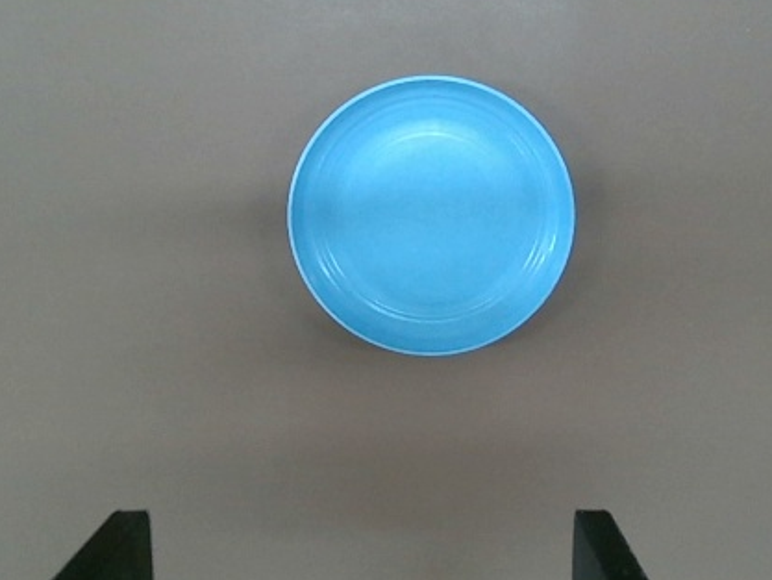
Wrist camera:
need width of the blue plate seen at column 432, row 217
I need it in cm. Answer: roughly 19.6 centimeters
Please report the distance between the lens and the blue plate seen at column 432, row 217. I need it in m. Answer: 0.511 meters from the camera.
